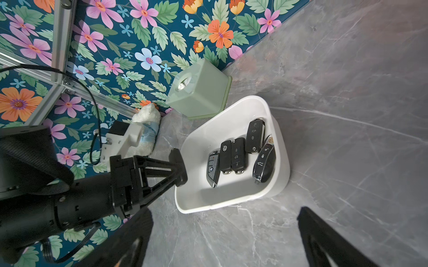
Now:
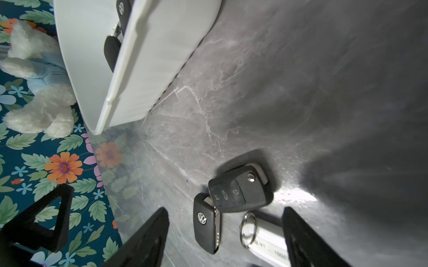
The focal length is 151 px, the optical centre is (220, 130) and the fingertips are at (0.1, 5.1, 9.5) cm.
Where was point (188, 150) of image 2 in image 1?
[232, 253]
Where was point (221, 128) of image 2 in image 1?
[263, 253]
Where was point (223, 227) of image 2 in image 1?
out of view
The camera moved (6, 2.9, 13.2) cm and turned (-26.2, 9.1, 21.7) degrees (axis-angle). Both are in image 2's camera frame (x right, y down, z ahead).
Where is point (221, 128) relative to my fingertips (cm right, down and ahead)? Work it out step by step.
Same point in image 1: (263, 253)
Lens distortion: small
With the camera's turn undone = (263, 253) rotated by (26.2, -9.1, -21.7) degrees = (254, 149)
Disparity in x = 254 - 221 = 33 px
Pixels from centre = 254 - 220 = 34 px
Depth = (focal length * move right - pixels from centre * move ahead) / disparity = (151 * 6 - 34 * 13.2) / 33 = (906 - 448.8) / 33 = 457.2 / 33 = 13.9 cm
Right of the camera = (x - centre x) * depth / focal length = (221 - 220) * 13.9 / 151 = 0.1 cm
Down from the camera = (y - centre y) * depth / focal length = (128 - 130) * 13.9 / 151 = -0.2 cm
From the fingertips = (right, down, depth) - fingertips = (0.1, -0.2, 13.9) - (0.1, 5.1, 9.5) = (0.0, -5.3, 4.4) cm
Would closing now pinch that exact spot? no
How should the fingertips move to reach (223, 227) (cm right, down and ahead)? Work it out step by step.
Same point in image 1: out of view, so can't triangulate
Depth: about 16.9 cm
Right of the camera: about 0.4 cm
Down from the camera: about 10.2 cm
From the fingertips = (right, down, depth) - fingertips = (0.4, 10.2, 16.9) - (0.1, 5.1, 9.5) = (0.3, 5.1, 7.4) cm
Would closing now pinch that exact spot? no
